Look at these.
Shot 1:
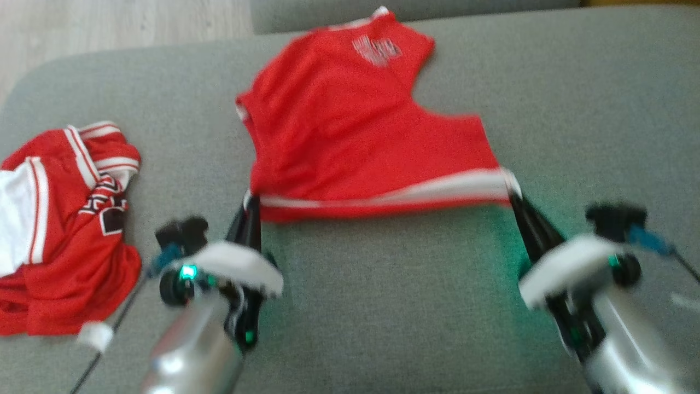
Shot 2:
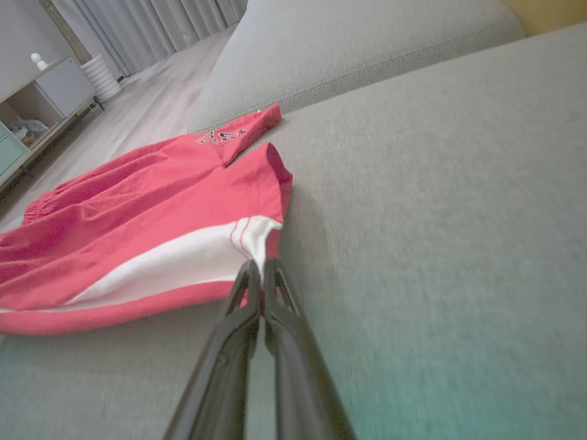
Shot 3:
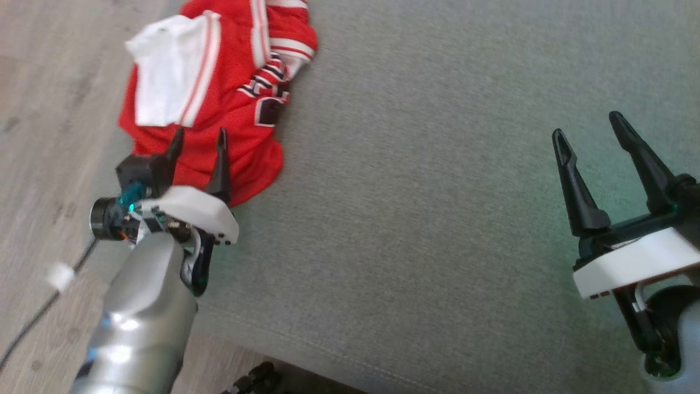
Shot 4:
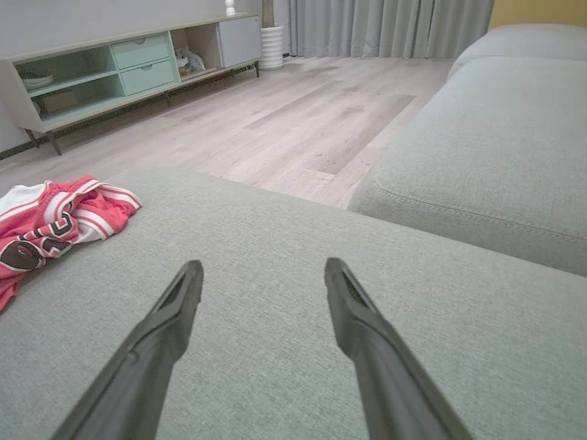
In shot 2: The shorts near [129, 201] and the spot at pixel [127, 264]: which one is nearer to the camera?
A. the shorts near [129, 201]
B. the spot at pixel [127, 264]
B.
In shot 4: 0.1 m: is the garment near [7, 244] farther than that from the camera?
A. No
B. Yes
B.
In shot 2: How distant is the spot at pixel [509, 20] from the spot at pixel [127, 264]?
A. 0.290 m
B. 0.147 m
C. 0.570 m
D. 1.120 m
C.
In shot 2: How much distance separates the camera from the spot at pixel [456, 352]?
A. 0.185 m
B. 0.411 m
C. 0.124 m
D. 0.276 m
C.
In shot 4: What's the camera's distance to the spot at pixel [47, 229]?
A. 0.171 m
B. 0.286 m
B.
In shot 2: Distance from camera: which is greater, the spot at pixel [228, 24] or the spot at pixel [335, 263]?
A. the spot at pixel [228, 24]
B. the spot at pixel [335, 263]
A.
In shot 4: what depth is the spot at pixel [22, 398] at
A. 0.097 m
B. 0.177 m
B.
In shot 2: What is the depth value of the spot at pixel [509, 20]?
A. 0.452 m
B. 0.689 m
A.
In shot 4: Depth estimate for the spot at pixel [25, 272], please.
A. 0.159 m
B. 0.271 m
B.
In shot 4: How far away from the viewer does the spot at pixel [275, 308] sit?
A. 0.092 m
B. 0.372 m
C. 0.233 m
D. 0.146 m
C.
